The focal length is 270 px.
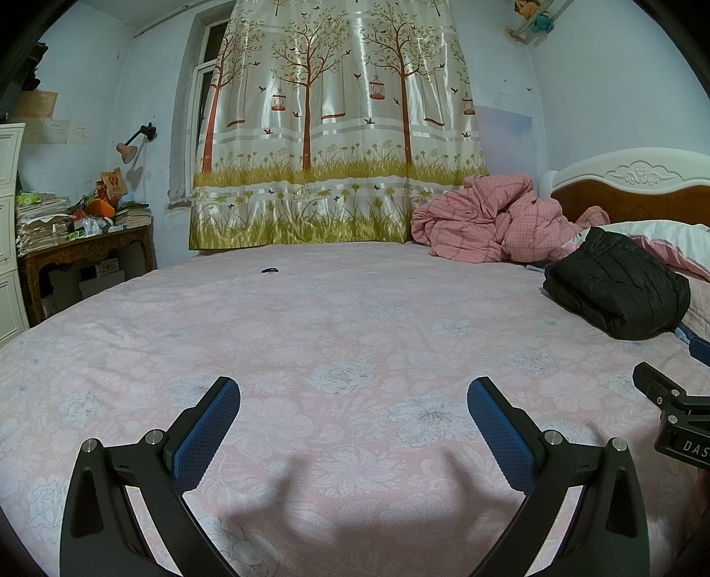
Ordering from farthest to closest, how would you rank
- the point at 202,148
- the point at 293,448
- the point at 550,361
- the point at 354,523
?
the point at 202,148 > the point at 550,361 > the point at 293,448 > the point at 354,523

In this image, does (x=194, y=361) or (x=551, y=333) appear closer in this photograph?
(x=194, y=361)

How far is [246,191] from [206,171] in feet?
0.855

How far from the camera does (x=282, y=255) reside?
1076mm

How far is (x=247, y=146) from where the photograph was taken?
1156 mm

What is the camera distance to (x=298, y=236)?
54.15 inches

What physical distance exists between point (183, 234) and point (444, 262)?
1.451 metres

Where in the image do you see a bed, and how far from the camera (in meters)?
(310,310), 0.496 meters

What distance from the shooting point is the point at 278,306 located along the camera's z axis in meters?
0.521

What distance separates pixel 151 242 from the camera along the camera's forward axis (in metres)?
1.376

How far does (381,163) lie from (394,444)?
4.117 feet

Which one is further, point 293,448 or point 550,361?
point 550,361

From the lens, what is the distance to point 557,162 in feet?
3.714

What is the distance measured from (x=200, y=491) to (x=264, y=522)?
55mm

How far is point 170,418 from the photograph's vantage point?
0.206m

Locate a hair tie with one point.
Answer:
(269,270)

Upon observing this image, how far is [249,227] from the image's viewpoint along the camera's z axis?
129.9 centimetres

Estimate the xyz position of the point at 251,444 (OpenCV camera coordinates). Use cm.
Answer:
(-8.6, 12.2, 19.5)

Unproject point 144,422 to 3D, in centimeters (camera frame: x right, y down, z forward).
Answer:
(-20.9, 12.3, 19.1)
